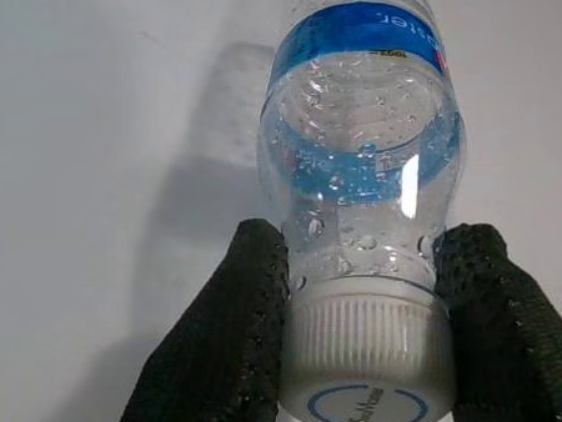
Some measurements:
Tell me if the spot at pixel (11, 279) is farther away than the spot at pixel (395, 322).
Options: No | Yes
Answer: Yes
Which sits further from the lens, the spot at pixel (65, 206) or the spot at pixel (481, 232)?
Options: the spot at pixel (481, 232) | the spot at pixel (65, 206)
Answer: the spot at pixel (65, 206)
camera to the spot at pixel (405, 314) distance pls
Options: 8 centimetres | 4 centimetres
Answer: 8 centimetres
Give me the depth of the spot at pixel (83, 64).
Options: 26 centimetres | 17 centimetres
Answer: 17 centimetres
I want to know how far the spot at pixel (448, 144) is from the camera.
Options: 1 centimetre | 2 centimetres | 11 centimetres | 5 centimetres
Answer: 11 centimetres
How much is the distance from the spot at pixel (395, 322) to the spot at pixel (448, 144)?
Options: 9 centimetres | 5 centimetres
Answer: 5 centimetres
